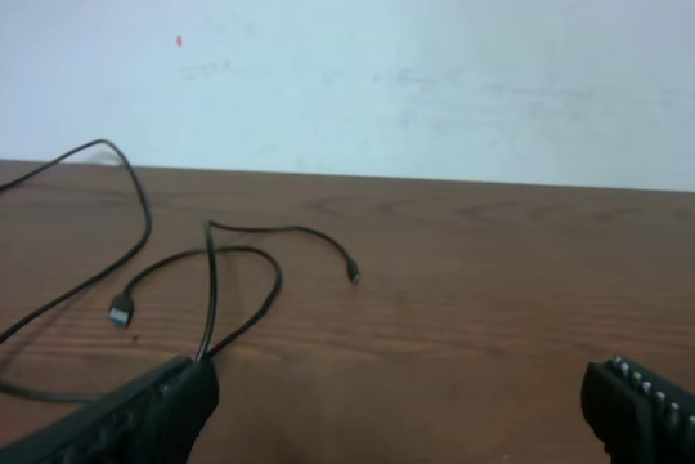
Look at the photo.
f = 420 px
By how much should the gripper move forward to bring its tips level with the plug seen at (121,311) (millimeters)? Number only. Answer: 194
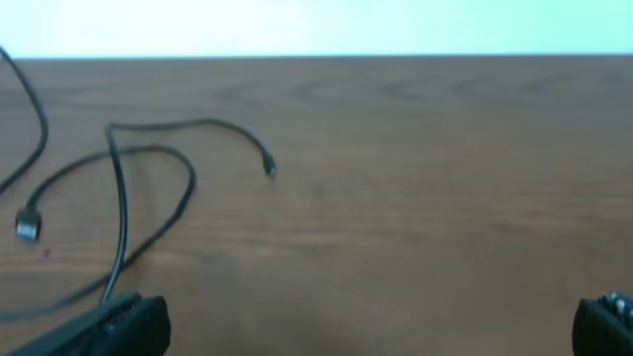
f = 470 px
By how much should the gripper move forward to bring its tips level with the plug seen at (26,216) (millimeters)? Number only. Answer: 228
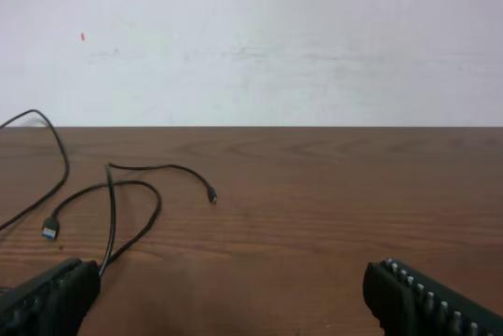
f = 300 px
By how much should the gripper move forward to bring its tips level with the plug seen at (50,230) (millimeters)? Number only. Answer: 199
